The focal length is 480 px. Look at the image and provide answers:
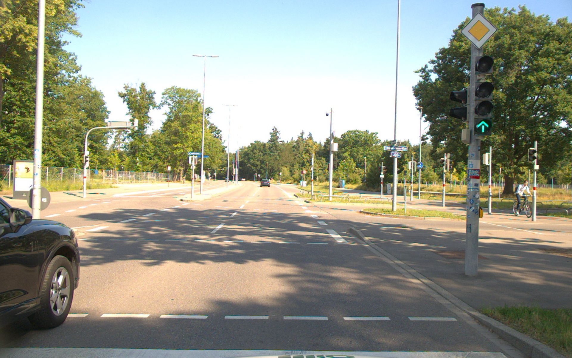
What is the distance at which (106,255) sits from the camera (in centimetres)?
953

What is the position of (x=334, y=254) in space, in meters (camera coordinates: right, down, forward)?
(0.89, 1.55, 9.94)

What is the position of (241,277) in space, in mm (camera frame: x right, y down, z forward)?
(-770, 1517, 7562)

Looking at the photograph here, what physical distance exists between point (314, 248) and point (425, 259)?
2538mm

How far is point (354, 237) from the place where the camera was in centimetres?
1319

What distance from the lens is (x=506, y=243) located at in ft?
39.3

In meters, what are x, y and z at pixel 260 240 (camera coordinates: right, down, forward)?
(-0.77, 1.55, 12.08)

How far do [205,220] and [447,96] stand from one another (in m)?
39.7

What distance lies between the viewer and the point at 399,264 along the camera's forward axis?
8.96 m

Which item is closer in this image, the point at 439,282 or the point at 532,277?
the point at 439,282

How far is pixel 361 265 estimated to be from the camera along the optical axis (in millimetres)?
8682

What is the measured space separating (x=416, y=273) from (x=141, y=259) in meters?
5.03

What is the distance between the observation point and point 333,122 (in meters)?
33.1

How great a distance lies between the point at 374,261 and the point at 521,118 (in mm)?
44421

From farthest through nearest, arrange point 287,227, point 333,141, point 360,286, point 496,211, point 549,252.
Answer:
point 333,141
point 496,211
point 287,227
point 549,252
point 360,286

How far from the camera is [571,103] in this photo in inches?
1794

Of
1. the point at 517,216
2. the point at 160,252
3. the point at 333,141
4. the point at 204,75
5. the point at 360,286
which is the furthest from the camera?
the point at 204,75

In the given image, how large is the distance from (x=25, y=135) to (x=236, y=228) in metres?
39.1

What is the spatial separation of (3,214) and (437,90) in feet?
175

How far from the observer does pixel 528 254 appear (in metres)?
10.2

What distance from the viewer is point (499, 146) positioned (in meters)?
48.2

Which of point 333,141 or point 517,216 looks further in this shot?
point 333,141
